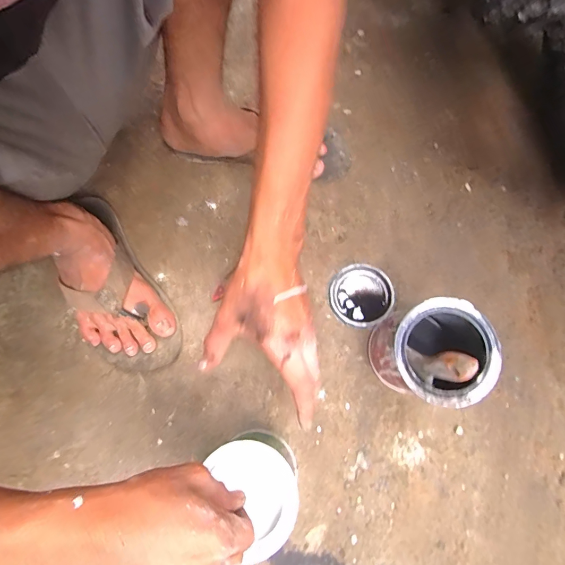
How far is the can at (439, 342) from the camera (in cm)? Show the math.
Edge pixels: (367, 354), (502, 354)
Real span: about 14.6 cm
Span in pixels = 502 - 367 = 135 px
Focal length: about 370 px
Depth = focal length * real span / span in pixels = 370 * 14.6 / 135 = 40.0 cm
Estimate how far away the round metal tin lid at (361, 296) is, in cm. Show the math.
Edge pixels: (327, 296), (395, 296)
Real span: about 9.4 cm
Span in pixels = 395 - 327 = 68 px
Depth = focal length * real span / span in pixels = 370 * 9.4 / 68 = 51.1 cm
